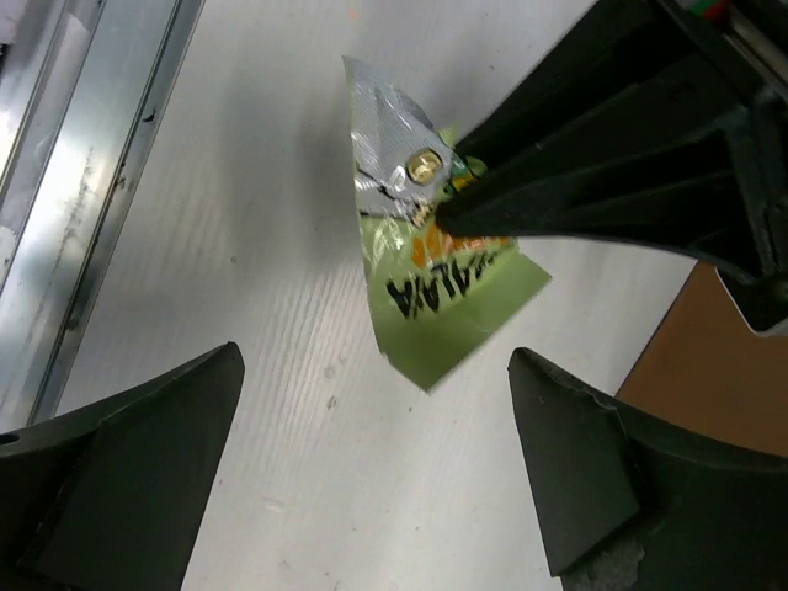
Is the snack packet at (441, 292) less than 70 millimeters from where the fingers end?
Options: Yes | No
Yes
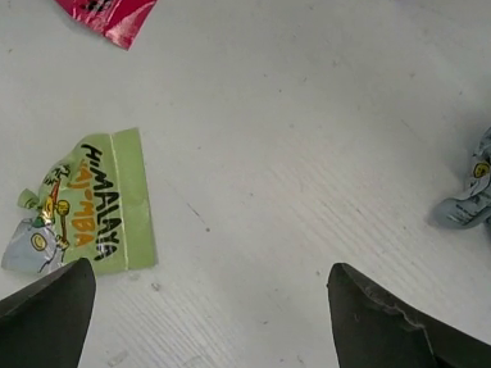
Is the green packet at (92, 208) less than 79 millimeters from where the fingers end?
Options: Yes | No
No
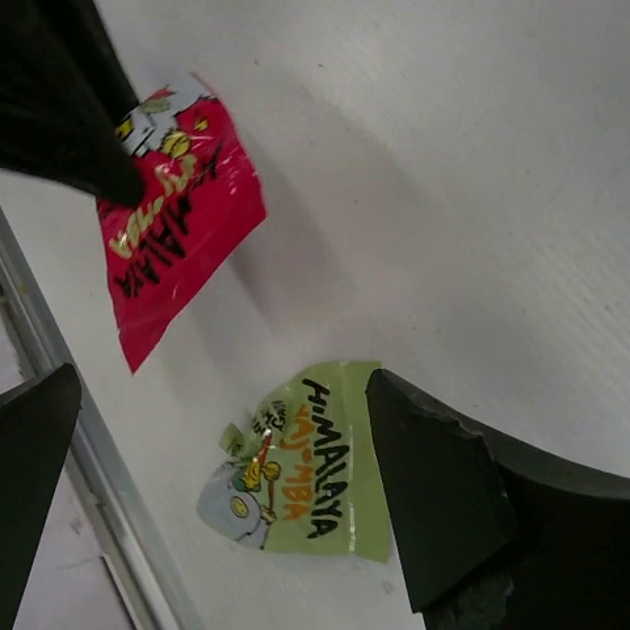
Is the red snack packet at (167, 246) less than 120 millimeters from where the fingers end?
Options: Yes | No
Yes
